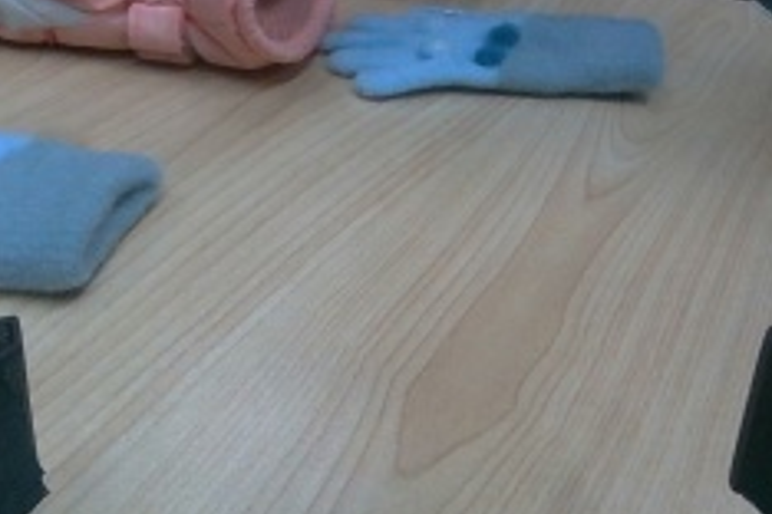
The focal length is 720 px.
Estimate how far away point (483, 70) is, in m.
0.27
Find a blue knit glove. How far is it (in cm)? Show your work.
Pixel: (427, 51)
Edges: (328, 55), (661, 50)
Size in the image = √((661 − 328)² + (55 − 50)²) = 333 px
Physical size ≈ 13.1 cm
Distance from the camera = focal length × physical size / size in the image = 720 × 13.1 / 333 = 28.3 cm
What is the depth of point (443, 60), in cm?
27.4
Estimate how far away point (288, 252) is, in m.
0.20
